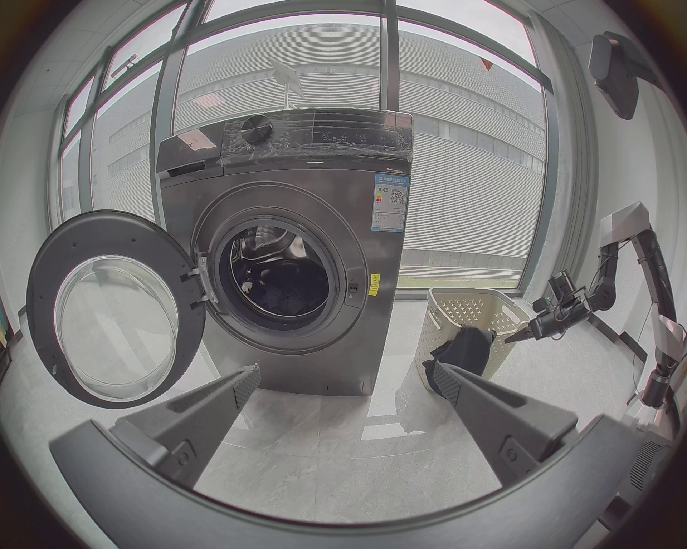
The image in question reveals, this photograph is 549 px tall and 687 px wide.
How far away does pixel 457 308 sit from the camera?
722 mm

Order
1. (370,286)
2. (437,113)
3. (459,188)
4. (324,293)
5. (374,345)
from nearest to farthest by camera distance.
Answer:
(370,286)
(374,345)
(324,293)
(437,113)
(459,188)

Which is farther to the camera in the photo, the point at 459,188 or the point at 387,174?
the point at 459,188

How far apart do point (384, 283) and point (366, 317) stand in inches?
3.92

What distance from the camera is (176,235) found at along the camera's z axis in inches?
14.49

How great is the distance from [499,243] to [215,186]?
1712 millimetres

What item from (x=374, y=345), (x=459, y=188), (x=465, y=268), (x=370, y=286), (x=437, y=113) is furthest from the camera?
(x=465, y=268)

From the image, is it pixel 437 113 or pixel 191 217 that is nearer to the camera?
pixel 191 217

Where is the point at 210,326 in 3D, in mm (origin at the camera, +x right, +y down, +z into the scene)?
(-401, 159, 477)

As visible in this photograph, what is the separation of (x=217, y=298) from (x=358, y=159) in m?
0.48

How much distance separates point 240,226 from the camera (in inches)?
14.36

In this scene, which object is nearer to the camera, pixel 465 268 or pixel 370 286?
pixel 370 286

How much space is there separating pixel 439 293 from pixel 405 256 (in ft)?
1.80

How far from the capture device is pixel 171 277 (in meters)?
0.32

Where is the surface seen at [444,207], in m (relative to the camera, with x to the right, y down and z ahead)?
(0.642, -0.425, 1.062)

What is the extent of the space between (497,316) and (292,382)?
0.87 meters

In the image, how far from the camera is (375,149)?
0.956 feet

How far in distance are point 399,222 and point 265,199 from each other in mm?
274

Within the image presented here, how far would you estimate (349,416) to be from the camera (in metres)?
0.54

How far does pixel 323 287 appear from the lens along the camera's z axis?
594 millimetres

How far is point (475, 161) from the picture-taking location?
3.046 ft

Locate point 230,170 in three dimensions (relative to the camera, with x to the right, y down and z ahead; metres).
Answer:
(-0.228, -0.208, 0.311)

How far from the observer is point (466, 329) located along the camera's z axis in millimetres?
456
